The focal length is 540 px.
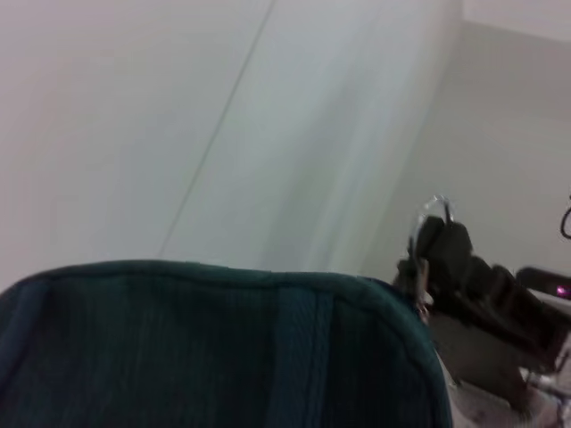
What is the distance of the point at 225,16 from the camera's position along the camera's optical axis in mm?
623

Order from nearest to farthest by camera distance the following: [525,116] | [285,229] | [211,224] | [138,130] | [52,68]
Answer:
[52,68]
[138,130]
[211,224]
[285,229]
[525,116]

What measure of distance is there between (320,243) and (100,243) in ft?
2.202

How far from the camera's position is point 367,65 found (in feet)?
3.467

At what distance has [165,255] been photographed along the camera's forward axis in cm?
68.8

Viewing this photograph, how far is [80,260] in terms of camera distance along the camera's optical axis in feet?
1.838

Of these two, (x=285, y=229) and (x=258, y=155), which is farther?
(x=285, y=229)

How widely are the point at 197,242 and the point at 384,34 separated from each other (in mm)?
610

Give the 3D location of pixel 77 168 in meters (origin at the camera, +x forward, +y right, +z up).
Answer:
(0.512, -0.190, 0.046)

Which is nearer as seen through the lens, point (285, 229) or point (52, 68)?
point (52, 68)

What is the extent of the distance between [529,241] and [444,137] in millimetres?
379

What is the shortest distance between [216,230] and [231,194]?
2.19 inches

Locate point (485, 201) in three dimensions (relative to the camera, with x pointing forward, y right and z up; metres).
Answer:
(1.562, 0.587, 0.042)

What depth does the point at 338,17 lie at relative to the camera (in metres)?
0.874

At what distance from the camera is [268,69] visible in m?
0.747

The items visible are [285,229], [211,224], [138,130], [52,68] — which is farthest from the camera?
[285,229]

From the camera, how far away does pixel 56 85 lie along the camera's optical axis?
1.514ft

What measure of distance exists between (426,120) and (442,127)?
0.175 feet

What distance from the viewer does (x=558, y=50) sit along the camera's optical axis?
5.303ft

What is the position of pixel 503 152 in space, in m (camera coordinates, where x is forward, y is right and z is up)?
(1.580, 0.643, 0.184)

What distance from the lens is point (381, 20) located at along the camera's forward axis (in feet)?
3.399

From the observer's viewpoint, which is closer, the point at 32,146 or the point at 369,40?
the point at 32,146

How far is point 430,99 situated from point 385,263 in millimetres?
497
